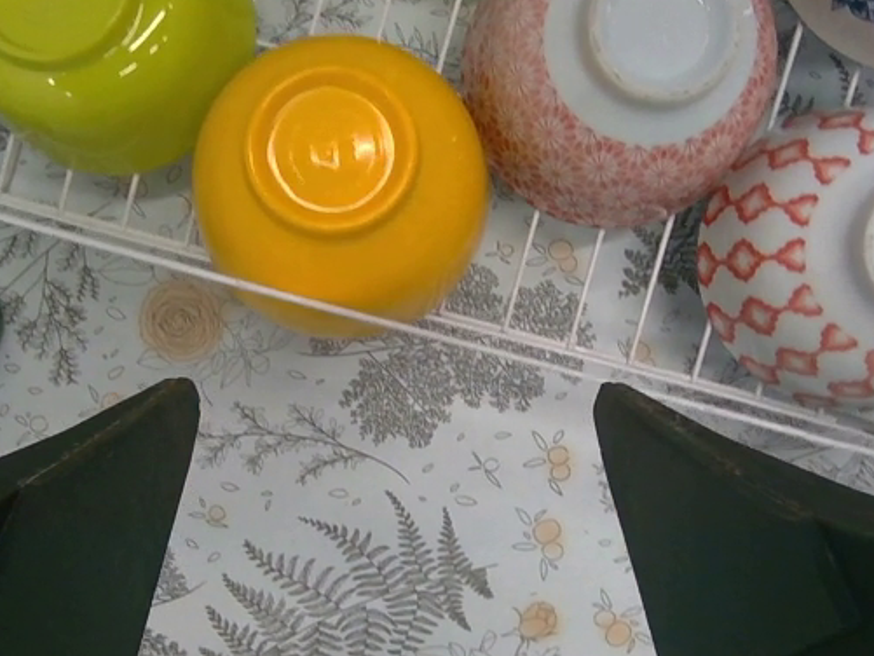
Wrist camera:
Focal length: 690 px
Q1. If I push the dish rack at [684, 386] from its left side, will it move toward the centre or away from the centre of the photo?
A1. Away from the centre.

Q2. A person stands in front of the camera, facing it. Which of their hands, right or left, is nearer to the dish rack at [684, 386]?
A2. Left.

